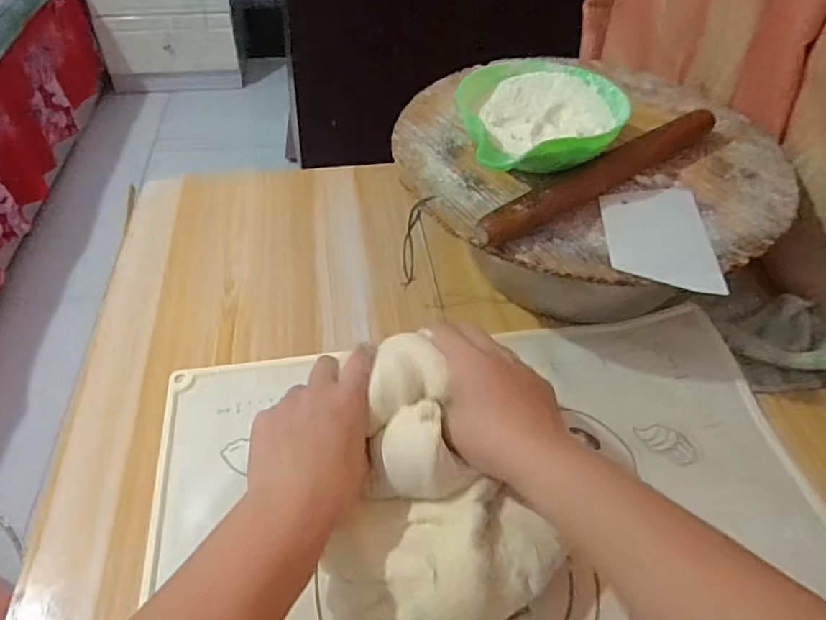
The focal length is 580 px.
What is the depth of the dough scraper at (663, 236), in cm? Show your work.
Edges: (600, 199), (727, 294)
Actual size: about 12.8 cm
Size in the image = sqrt((727 - 600)^2 + (294 - 199)^2) = 159 px
Depth = focal length * actual size / size in the image = 580 * 12.8 / 159 = 46.7 cm
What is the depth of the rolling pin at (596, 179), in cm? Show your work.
Edges: (477, 241), (714, 118)
Actual size: about 22.9 cm
Size in the image = sqrt((714 - 477)^2 + (241 - 118)^2) = 267 px
Depth = focal length * actual size / size in the image = 580 * 22.9 / 267 = 49.7 cm
